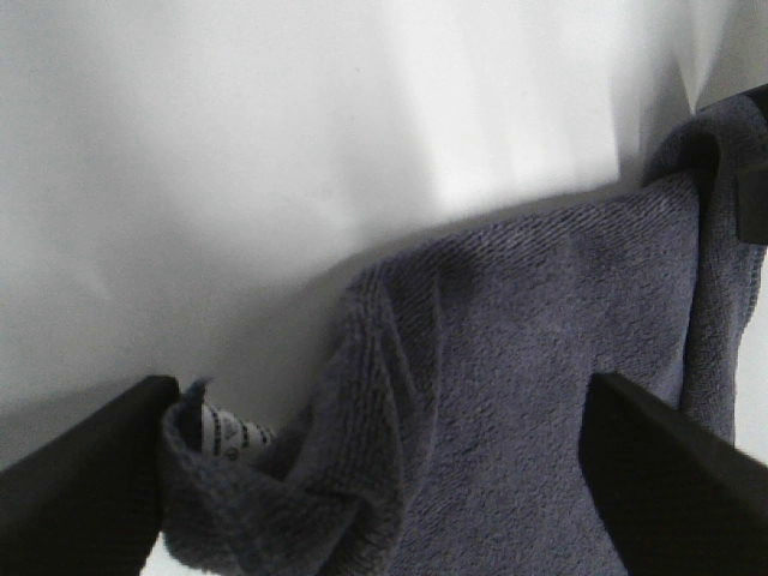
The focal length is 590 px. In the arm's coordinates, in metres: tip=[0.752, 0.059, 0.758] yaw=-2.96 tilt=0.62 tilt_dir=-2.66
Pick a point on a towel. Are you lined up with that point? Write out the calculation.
Towel: at (505, 348)
Where the gripper would land if it went straight down: (350, 397)
Error right in the picture ≈ 0.063 m
Error up in the picture ≈ -0.004 m
Picture right, in the arm's axes = (cos(yaw), sin(yaw)) = (cos(-2.96), sin(-2.96)) = (-0.984, -0.181)
Picture up, in the arm's axes = (-sin(yaw), cos(yaw)) = (0.181, -0.984)
Move = error right × picture right + error up × picture up = 0.063 × (-0.984, -0.181) + (-0.004) × (0.181, -0.984) = (-0.063, -0.007) m
Target = tip + move = (0.752, 0.059) + (-0.063, -0.007) = (0.689, 0.052) m
Distance to move = √((-0.063)² + (-0.007)²) = 0.063 m
Lined up (within 0.02 m)? 0.063 ≥ 0.02, so no
